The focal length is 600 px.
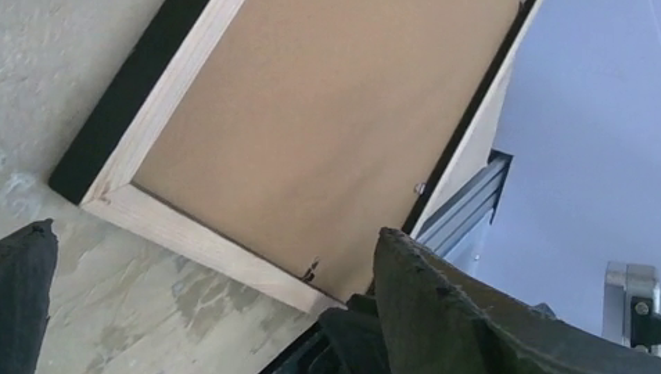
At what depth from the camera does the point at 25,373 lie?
0.12m

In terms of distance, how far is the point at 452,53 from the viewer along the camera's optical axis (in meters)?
0.44

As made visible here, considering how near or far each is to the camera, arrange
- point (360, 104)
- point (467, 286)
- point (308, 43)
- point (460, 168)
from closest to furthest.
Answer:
1. point (467, 286)
2. point (308, 43)
3. point (360, 104)
4. point (460, 168)

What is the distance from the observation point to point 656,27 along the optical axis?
23.59 inches

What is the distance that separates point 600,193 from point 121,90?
615mm

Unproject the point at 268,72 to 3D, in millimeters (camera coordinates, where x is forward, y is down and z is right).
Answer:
(267, -52, -29)

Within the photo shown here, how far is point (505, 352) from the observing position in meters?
0.08

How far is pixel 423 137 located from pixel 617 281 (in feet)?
0.60

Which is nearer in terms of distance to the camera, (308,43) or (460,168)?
(308,43)

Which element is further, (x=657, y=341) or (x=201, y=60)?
(x=657, y=341)

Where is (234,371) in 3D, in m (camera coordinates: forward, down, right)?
(0.378, 0.115, -0.061)

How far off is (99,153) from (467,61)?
34.4 centimetres

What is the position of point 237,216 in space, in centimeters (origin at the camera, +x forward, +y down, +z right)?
(29.8, 1.5, -4.7)

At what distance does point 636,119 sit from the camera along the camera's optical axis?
0.64 m

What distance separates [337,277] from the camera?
43.6 centimetres

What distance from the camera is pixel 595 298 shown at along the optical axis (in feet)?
2.47

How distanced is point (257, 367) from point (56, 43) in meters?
0.28

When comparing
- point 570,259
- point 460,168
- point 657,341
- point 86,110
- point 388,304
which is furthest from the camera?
point 570,259

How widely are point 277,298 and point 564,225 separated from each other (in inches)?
18.80

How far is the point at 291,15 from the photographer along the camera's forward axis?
0.26 meters

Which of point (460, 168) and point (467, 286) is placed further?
point (460, 168)

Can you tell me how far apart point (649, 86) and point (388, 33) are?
392 millimetres

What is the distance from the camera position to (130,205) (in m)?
0.22
